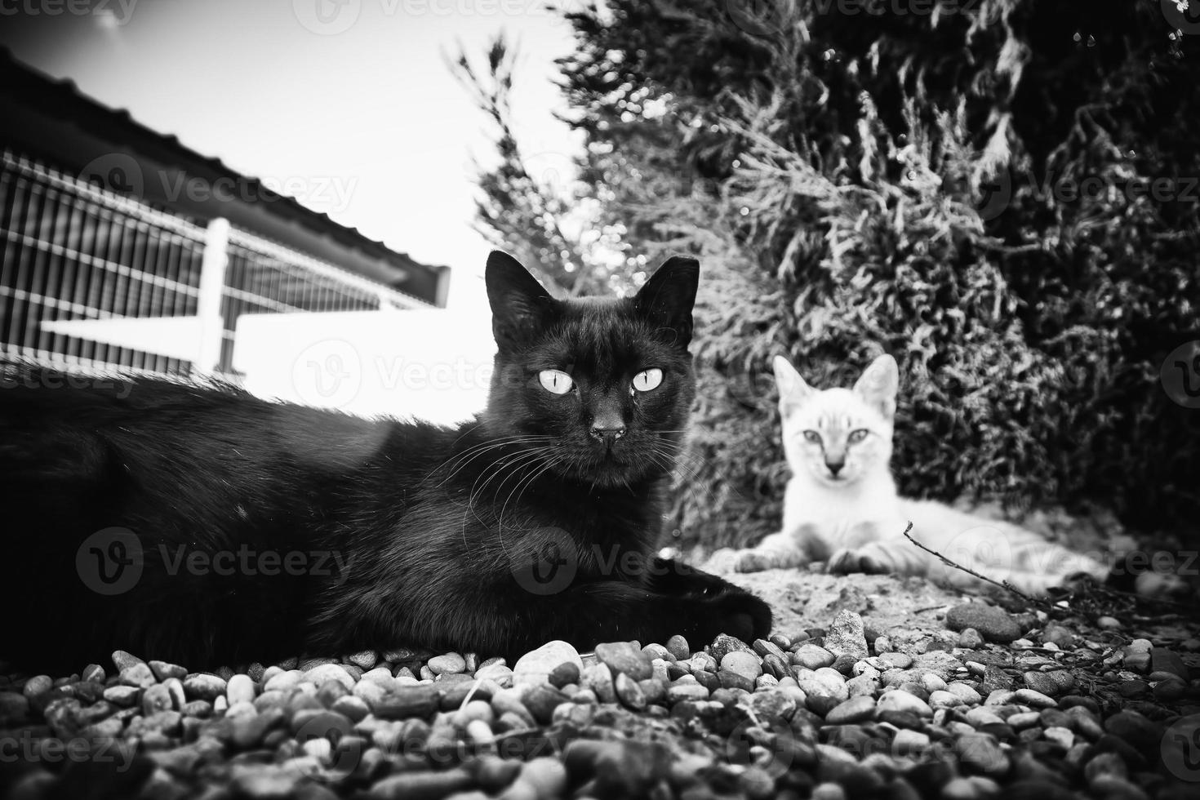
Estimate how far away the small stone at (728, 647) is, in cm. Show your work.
Edges: (709, 654), (742, 641)
Real span ≈ 1.8 cm
Span in the image = √((742 − 709)² + (654 − 641)²) = 35 px
Focal length ≈ 800 px
Depth = focal length × real span / span in the image = 800 × 1.8 / 35 = 41.1 cm
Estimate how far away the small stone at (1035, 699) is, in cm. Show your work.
Edges: (1016, 690), (1056, 706)
Real span ≈ 2.0 cm
Span in the image = √((1056 − 1016)² + (706 − 690)²) = 43 px
Depth = focal length × real span / span in the image = 800 × 2.0 / 43 = 37.2 cm
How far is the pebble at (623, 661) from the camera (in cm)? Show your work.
Edges: (595, 648), (653, 671)
Real span ≈ 2.8 cm
Span in the image = √((653 − 595)² + (671 − 648)²) = 62 px
Depth = focal length × real span / span in the image = 800 × 2.8 / 62 = 36.1 cm
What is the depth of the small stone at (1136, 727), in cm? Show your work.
Edges: (1107, 718), (1159, 744)
Real span ≈ 2.3 cm
Span in the image = √((1159 − 1107)² + (744 − 718)²) = 58 px
Depth = focal length × real span / span in the image = 800 × 2.3 / 58 = 31.7 cm
